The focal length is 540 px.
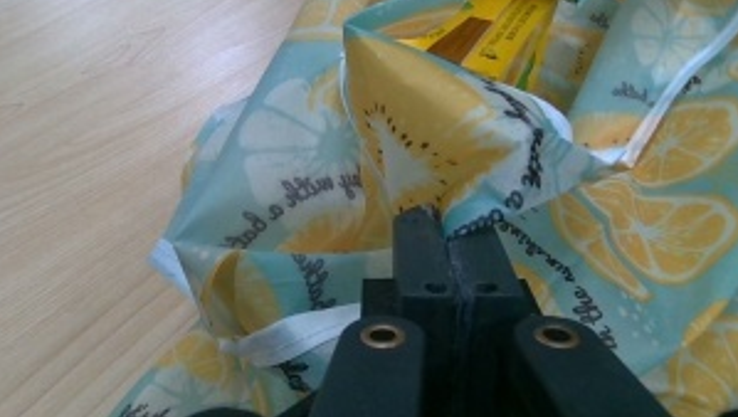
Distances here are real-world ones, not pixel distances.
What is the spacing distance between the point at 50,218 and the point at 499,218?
236 millimetres

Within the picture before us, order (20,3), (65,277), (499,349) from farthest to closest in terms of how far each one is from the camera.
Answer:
(20,3), (65,277), (499,349)

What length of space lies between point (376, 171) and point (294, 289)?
0.036 meters

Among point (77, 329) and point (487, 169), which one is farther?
point (77, 329)

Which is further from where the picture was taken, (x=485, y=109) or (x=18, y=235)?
(x=18, y=235)

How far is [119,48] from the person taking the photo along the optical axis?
343 mm

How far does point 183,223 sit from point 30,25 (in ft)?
0.992

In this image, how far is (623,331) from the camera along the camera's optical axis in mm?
134

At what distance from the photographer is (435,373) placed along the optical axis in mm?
82

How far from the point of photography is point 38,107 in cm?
30.8

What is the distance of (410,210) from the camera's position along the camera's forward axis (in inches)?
4.41

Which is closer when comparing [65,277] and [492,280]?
[492,280]

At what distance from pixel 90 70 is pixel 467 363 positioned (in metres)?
0.328

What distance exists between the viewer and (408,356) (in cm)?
6.8

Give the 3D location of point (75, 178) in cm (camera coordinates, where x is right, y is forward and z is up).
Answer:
(-15.0, 27.5, 1.5)

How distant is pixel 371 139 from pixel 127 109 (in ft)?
0.761

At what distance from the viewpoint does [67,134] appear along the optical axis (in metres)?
0.294

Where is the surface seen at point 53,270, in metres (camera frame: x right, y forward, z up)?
(-0.141, 0.241, -0.028)

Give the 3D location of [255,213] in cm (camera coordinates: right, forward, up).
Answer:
(-3.0, 14.1, -0.1)

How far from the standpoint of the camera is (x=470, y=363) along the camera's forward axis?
0.082 m

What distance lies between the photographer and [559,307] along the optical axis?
0.432 ft

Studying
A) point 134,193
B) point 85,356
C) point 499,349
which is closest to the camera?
point 499,349

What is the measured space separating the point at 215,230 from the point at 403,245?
0.220 ft
